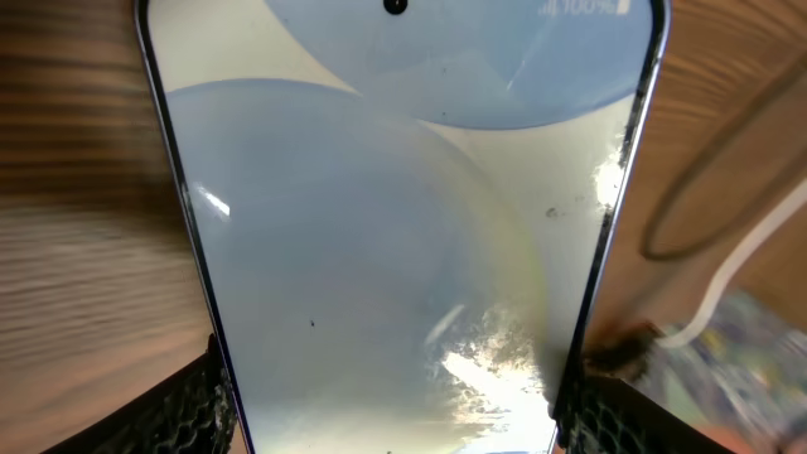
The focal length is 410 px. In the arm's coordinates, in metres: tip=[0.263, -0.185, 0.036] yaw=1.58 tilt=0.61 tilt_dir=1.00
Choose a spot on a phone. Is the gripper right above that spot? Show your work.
Phone: at (401, 133)
Where the gripper would land: (400, 372)
Error right in the image ~ 0.007 m
Error up in the image ~ 0.055 m
Image right, in the arm's axes = (cos(yaw), sin(yaw)) = (cos(1.58), sin(1.58)) = (-0.009, 1.000)
Image up, in the arm's axes = (-sin(yaw), cos(yaw)) = (-1.000, -0.009)
Move = error right * image right + error up * image up = 0.007 * (-0.009, 1.000) + 0.055 * (-1.000, -0.009) = (-0.055, 0.007) m
New position = tip + move = (0.263, -0.185) + (-0.055, 0.007) = (0.208, -0.178) m
Distance to move = sqrt((-0.055)**2 + 0.007**2) = 0.055 m
Lined up (within 0.02 m)? 0.055 >= 0.02, so no
